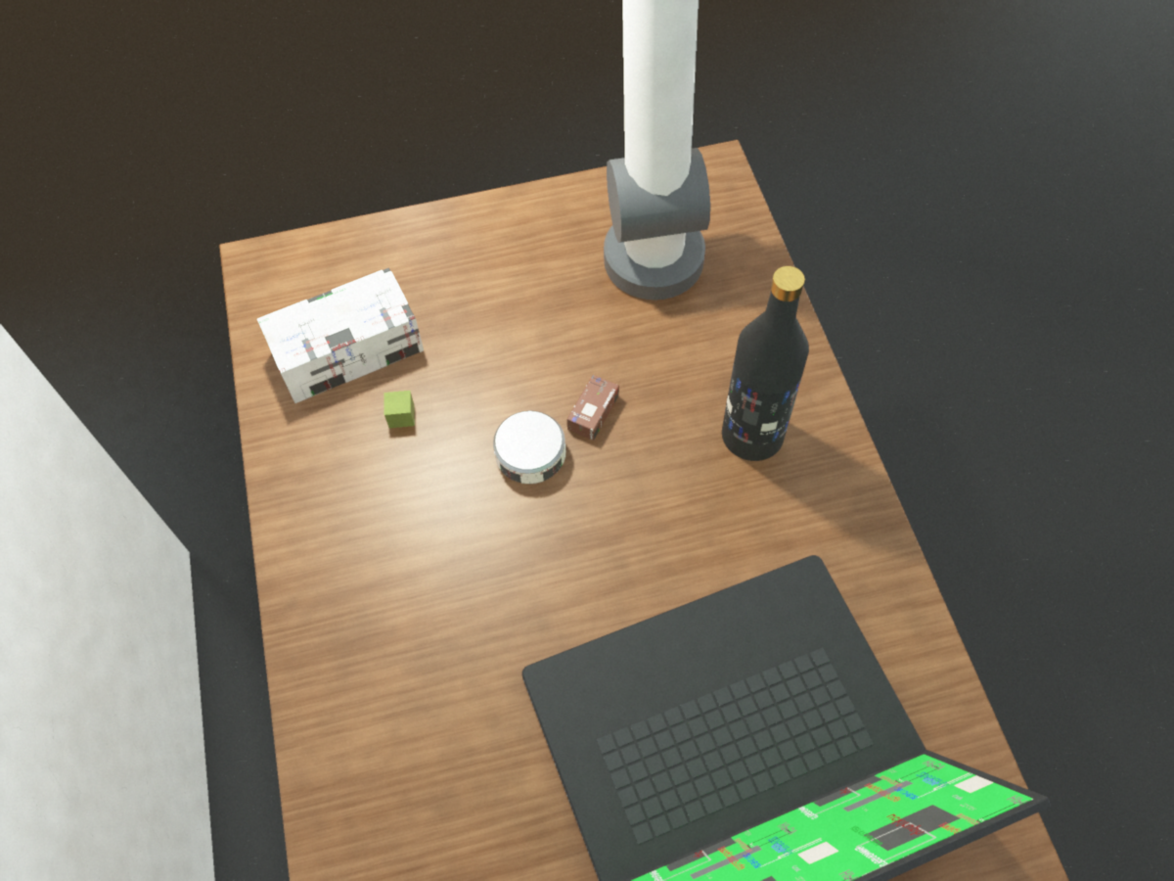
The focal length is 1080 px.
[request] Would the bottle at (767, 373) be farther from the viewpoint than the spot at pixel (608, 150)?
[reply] No.
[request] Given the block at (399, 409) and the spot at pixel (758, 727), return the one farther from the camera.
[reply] The block at (399, 409).
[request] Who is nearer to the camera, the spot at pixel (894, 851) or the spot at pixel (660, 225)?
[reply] The spot at pixel (894, 851).
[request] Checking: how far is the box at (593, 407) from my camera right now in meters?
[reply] 1.31 metres.
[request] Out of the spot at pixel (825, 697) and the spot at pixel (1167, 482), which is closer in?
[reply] The spot at pixel (825, 697).
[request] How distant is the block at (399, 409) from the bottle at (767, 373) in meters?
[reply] 0.45 metres.
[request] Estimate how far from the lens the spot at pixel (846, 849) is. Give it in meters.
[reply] 0.94 metres.
